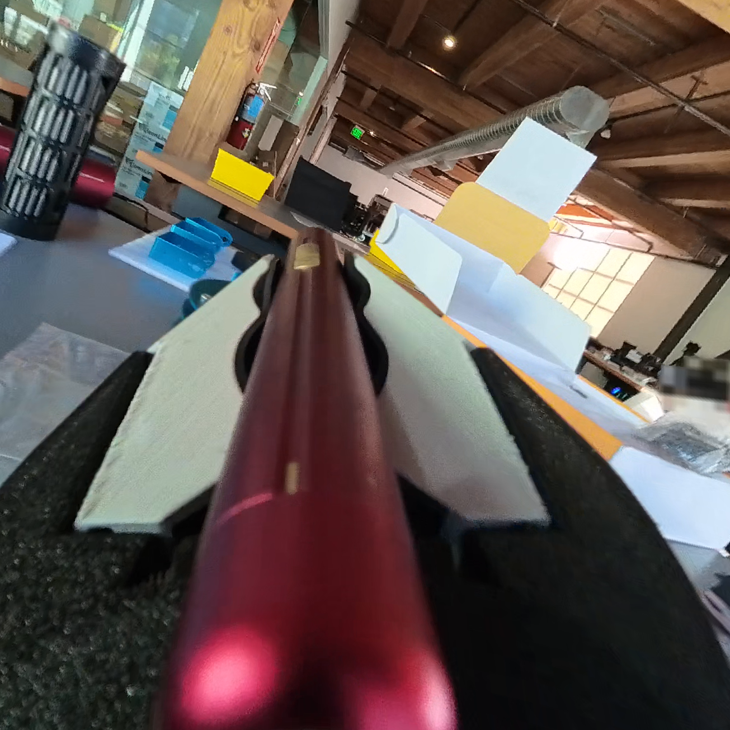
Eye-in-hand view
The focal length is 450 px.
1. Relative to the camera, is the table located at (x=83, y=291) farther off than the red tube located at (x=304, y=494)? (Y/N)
Y
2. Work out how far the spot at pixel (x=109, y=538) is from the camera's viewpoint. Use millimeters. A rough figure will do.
roughly 62 mm
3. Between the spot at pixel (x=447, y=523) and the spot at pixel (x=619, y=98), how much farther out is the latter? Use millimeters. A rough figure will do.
roughly 4676 mm
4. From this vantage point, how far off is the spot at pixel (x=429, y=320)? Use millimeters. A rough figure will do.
roughly 104 mm
